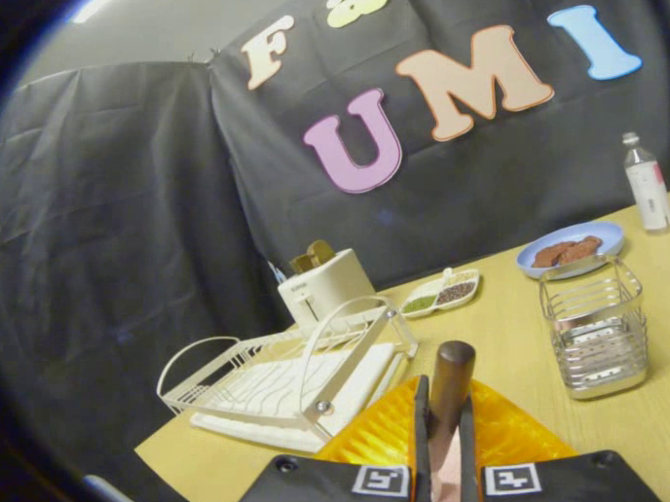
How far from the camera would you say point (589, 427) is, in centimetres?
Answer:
14.1 centimetres
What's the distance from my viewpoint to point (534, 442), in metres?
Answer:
0.070 metres
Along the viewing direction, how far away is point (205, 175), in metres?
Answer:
1.144 metres
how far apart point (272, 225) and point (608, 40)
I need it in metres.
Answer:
1.285 metres
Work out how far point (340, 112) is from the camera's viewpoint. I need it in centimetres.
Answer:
93.1 centimetres
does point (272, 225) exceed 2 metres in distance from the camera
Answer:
nope
